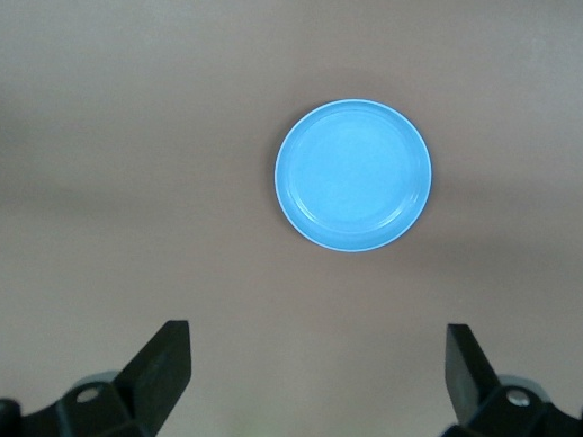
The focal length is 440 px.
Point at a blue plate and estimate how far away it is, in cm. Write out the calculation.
Position in the image: (353, 159)
Edge pixels: (275, 175), (430, 175)
Size in the image = 430 − 275 = 155 px
True size ≈ 19.6 cm
Depth = focal length × true size / size in the image = 440 × 19.6 / 155 = 55.6 cm
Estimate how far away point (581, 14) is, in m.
0.543
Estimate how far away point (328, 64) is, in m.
0.538
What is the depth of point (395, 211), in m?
0.574
